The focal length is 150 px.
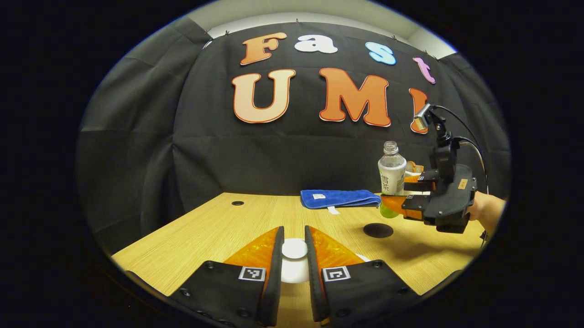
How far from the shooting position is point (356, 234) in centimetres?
37.2

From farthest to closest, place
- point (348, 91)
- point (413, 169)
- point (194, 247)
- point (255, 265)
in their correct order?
point (348, 91) → point (413, 169) → point (194, 247) → point (255, 265)

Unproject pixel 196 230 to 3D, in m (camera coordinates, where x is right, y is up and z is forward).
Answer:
(-0.299, -0.224, 0.341)

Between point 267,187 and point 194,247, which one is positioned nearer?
point 194,247

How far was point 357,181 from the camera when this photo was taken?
70.8 centimetres

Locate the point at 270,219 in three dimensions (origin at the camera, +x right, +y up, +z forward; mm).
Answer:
(-80, -217, 502)

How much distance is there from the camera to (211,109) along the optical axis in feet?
2.089

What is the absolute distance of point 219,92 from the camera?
62.0 cm

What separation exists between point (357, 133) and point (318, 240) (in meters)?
0.659

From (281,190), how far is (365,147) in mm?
496

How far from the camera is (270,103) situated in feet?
2.127

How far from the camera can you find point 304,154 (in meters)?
0.705

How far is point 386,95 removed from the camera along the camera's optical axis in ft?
1.805

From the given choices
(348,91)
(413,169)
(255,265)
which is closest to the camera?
(255,265)

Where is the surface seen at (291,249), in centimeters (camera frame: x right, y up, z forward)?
(-0.1, -7.9, 10.5)

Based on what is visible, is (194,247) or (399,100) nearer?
(194,247)

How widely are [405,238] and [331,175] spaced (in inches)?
19.60

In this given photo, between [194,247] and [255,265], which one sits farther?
[194,247]

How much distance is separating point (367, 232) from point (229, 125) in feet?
2.580

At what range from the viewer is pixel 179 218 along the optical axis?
38.1 cm

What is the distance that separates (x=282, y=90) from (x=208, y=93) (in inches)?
16.28

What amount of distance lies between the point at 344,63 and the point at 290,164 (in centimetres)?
72.4

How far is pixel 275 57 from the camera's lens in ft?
1.898
